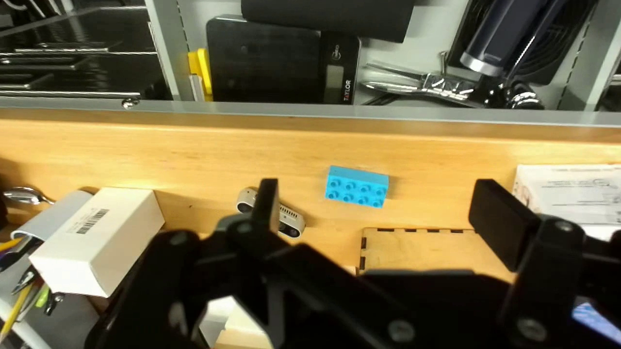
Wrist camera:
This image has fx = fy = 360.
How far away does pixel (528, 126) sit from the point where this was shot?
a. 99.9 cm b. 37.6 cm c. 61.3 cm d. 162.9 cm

b. 37.6 cm

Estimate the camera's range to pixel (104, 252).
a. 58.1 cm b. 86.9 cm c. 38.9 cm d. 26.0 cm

c. 38.9 cm

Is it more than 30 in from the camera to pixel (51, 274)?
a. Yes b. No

b. No

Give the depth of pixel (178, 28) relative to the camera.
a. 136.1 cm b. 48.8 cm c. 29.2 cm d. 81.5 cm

b. 48.8 cm

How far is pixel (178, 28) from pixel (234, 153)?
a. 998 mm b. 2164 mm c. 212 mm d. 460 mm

c. 212 mm

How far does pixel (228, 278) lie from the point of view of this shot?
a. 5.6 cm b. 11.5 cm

b. 11.5 cm

